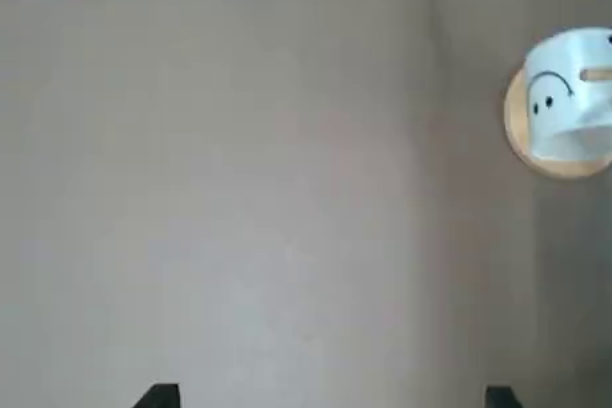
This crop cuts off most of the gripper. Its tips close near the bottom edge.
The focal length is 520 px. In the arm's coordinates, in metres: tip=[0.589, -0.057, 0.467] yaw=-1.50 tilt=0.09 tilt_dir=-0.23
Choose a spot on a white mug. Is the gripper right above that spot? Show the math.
White mug: pixel (582, 119)
Going straight down, the gripper lands at: (353, 251)
Gap right in the image ~ 0.182 m
Gap up in the image ~ 0.123 m
Image right, in the arm's axes = (cos(yaw), sin(yaw)) = (cos(-1.50), sin(-1.50)) = (0.071, -0.997)
Image up, in the arm's axes = (-sin(yaw), cos(yaw)) = (0.997, 0.071)
Move = gap right * image right + gap up * image up = 0.182 * (0.071, -0.997) + 0.123 * (0.997, 0.071) = (0.136, -0.173) m
Target = tip + move = (0.589, -0.057) + (0.136, -0.173) = (0.725, -0.230) m
Distance to move = sqrt(0.136**2 + (-0.173)**2) = 0.220 m
Lined up (within 0.02 m)? 0.220 >= 0.02, so no
